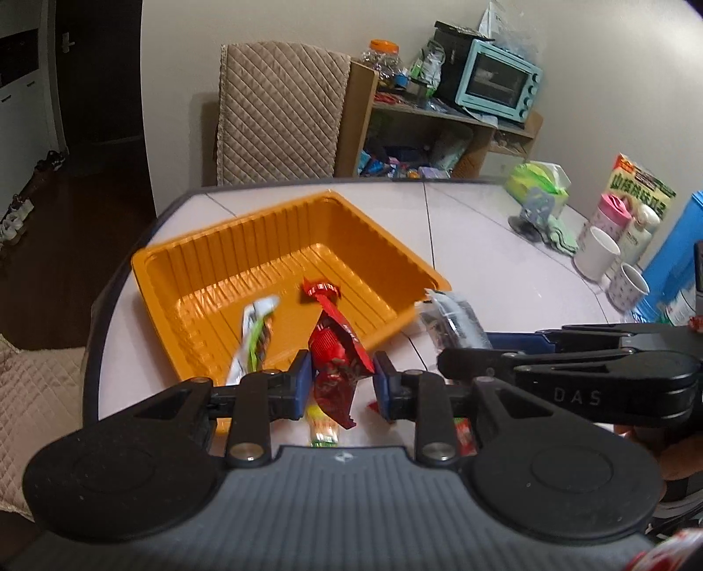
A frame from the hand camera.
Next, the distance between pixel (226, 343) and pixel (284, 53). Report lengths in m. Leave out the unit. 0.967
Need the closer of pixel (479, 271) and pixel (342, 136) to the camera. pixel (479, 271)
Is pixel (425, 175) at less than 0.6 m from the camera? no
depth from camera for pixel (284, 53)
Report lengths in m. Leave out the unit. 0.866
